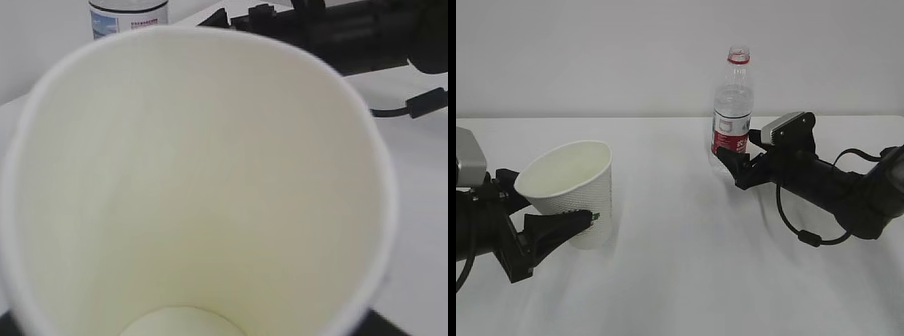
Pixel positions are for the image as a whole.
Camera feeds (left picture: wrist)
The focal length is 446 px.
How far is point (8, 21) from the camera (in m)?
0.48
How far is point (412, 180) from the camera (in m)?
0.39
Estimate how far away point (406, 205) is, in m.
0.37
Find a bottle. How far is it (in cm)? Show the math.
Position in the image: (128, 3)
Endpoints: (89, 10), (167, 10)
Size in pixels = 167 - 89 = 78 px
Physical size ≈ 6.4 cm
Distance = focal length · physical size / size in pixels = 446 · 6.4 / 78 = 36.6 cm
